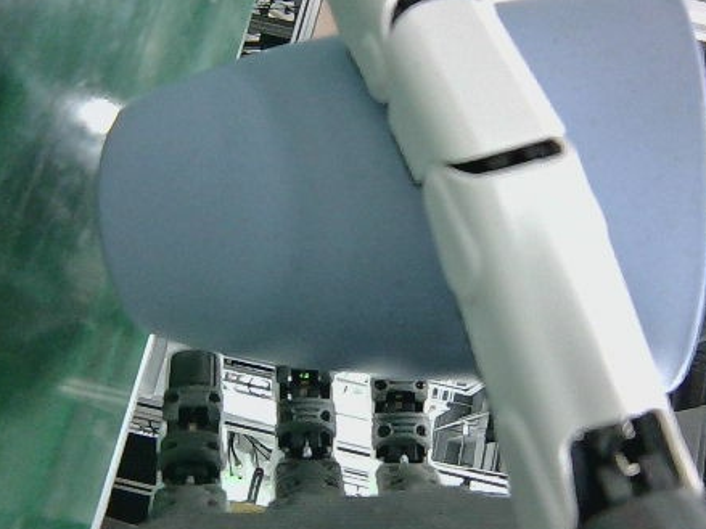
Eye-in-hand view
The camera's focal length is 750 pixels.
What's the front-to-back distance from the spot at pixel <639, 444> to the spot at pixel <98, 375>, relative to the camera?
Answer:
143 mm
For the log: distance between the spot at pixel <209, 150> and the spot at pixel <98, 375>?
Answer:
117 mm
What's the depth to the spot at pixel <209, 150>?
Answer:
119 mm
